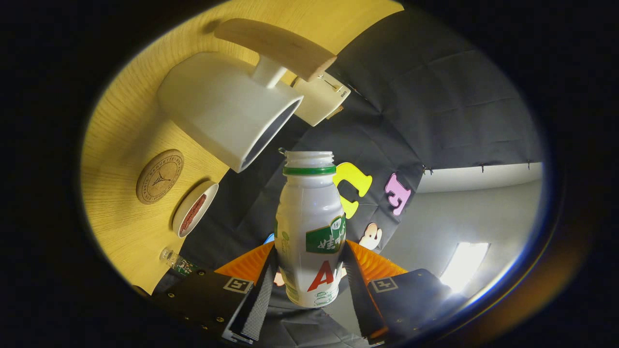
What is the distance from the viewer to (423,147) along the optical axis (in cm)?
131.4

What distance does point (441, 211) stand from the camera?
6.754 feet

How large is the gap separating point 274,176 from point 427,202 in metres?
2.897

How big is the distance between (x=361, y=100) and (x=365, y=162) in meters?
0.609

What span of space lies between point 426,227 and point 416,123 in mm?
2024

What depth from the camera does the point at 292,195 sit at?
103mm

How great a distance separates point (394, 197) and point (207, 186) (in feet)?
4.630

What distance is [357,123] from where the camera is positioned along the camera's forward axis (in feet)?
3.706

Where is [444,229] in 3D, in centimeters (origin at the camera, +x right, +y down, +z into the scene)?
(211.0, 91.0, 177.9)

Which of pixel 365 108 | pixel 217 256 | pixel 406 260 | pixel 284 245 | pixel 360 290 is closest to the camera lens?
pixel 360 290

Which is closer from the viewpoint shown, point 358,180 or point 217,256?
point 217,256

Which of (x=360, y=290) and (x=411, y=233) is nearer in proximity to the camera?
(x=360, y=290)

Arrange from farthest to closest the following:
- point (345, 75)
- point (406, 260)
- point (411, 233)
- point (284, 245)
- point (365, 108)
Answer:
point (411, 233) → point (406, 260) → point (365, 108) → point (345, 75) → point (284, 245)

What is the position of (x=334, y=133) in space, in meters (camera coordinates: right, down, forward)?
(0.143, -0.369, 1.033)

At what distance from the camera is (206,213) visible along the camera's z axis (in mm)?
681

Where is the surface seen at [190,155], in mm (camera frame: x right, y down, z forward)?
(-208, -47, 206)

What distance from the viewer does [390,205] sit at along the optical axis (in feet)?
4.200

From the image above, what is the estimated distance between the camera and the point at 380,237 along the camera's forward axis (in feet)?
3.968

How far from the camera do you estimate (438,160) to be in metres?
1.382

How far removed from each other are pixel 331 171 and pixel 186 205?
32.0 cm

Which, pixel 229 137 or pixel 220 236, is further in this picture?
pixel 220 236

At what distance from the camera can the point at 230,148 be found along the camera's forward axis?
0.280 ft

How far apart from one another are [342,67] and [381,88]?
0.344 metres
